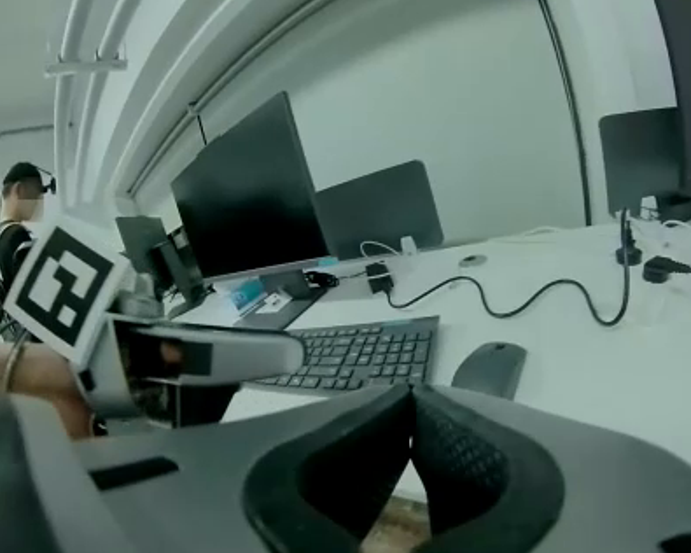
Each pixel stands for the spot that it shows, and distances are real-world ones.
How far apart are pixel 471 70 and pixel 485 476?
3.150 ft

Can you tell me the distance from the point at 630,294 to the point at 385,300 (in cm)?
43.2

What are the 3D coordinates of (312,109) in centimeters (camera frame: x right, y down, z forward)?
(-16.5, -68.0, 99.7)

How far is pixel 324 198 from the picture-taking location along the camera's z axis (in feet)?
2.641

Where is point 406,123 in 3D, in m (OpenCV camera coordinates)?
(0.193, -0.534, 0.817)

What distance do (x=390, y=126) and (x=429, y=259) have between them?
0.538m

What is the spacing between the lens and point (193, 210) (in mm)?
714

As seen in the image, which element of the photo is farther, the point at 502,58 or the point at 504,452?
the point at 502,58

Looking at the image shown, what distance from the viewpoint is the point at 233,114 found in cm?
125.8

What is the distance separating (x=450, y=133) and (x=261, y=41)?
37.79 inches

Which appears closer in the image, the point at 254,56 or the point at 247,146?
the point at 247,146

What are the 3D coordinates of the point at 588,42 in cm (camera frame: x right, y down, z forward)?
(50.1, -52.7, 29.3)

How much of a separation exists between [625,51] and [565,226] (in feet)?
1.812

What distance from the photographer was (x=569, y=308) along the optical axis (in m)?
0.279

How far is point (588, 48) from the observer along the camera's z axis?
0.300 m

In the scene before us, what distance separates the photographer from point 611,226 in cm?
40.2

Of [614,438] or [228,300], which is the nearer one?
[614,438]

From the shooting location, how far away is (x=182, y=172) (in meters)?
0.684

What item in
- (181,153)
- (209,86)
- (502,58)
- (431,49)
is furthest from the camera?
(181,153)

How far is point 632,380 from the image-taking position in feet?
0.497

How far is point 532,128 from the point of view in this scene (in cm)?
59.8

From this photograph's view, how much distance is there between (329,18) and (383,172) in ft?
2.455

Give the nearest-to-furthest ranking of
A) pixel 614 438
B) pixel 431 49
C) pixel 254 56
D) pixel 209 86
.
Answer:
pixel 614 438, pixel 431 49, pixel 254 56, pixel 209 86
